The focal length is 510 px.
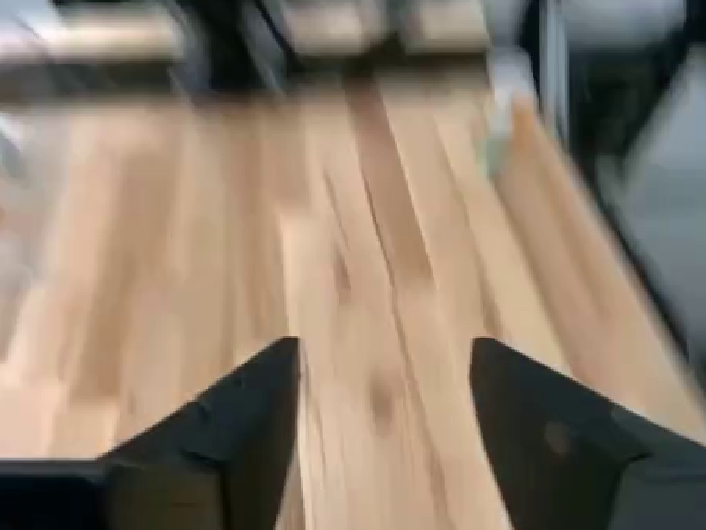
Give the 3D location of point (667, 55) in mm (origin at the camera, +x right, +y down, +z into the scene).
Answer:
(413, -275, 666)

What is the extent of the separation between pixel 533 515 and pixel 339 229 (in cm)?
41.8

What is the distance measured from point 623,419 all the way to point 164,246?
452mm

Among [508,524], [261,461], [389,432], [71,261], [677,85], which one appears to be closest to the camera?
[261,461]

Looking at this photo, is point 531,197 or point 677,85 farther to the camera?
point 677,85

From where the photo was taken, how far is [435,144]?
570mm

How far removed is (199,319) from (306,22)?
1.314ft

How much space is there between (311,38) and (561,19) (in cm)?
28.8

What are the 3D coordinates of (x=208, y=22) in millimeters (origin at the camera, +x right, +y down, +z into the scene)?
(-156, -261, 547)

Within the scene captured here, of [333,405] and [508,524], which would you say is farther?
[333,405]

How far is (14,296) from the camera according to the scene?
42.6cm

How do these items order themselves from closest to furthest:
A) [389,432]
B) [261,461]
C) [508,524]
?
[261,461] → [508,524] → [389,432]

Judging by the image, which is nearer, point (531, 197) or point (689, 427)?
point (689, 427)

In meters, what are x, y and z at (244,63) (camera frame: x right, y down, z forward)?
(-0.126, -0.233, 0.588)

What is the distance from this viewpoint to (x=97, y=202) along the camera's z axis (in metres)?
0.496

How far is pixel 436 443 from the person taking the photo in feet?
1.197

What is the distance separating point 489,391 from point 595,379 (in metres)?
0.357

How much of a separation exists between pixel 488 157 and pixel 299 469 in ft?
1.221

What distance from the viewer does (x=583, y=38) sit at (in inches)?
26.71

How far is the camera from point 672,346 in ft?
1.389

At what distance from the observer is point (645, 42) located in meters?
0.680

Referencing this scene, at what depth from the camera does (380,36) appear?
25.78 inches

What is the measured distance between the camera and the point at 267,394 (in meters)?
0.076
